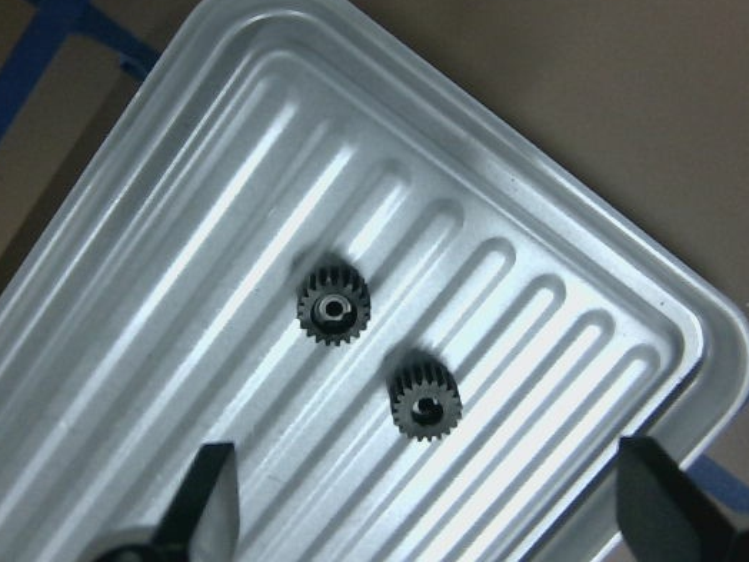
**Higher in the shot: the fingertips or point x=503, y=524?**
The fingertips

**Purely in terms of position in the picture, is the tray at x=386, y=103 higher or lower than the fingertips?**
Higher

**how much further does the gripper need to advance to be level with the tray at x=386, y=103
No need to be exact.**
Around 0.04 metres

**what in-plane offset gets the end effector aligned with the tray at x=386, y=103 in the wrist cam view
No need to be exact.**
Left by 0.01 metres and up by 0.09 metres

